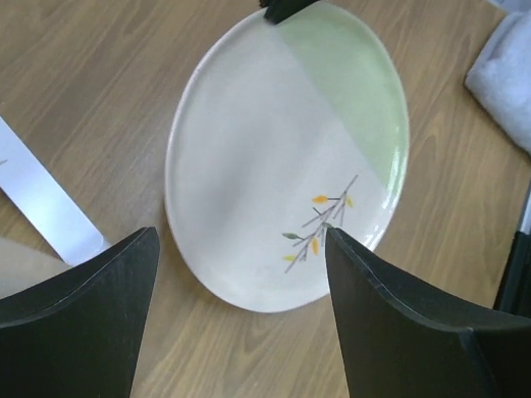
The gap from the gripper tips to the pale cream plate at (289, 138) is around 5 in.
